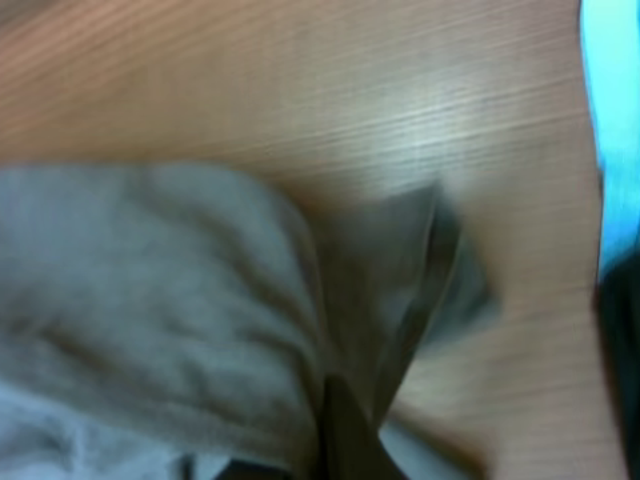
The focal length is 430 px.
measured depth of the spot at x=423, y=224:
24 cm
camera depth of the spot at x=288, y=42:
25 cm
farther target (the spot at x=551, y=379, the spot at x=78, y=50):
the spot at x=78, y=50
